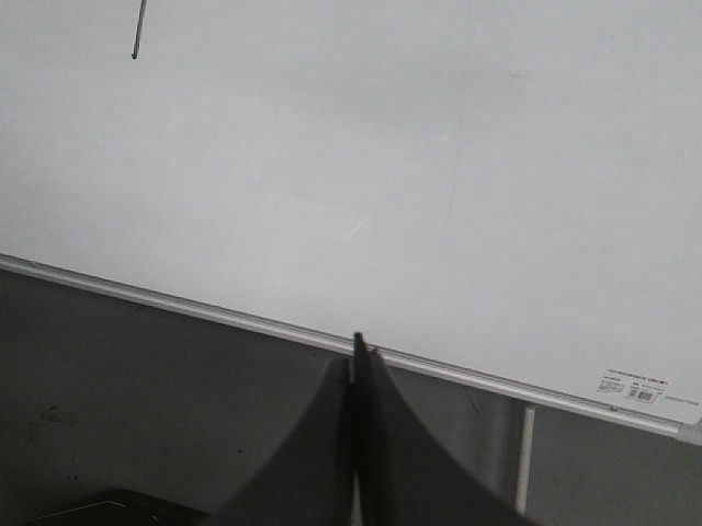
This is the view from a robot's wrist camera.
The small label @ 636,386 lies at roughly 44 centimeters from the camera.
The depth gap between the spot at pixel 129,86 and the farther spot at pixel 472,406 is 74 centimeters.
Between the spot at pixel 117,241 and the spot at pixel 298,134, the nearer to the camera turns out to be the spot at pixel 298,134.
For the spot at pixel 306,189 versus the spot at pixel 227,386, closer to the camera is the spot at pixel 306,189.
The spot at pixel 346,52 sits 35 centimeters from the camera.
